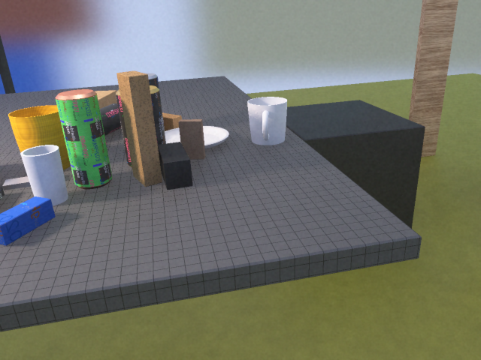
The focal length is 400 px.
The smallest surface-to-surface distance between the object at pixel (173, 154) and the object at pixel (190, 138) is 3.0 centimetres.
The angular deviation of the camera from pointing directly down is 67 deg.
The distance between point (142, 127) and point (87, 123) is 7.3 centimetres.
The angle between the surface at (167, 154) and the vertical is 90 deg.
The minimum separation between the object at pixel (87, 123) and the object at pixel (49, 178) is 1.8 centimetres.
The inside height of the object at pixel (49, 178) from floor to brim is 6.9 centimetres.
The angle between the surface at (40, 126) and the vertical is 1 deg.
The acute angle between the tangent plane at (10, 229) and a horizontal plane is 90 deg.
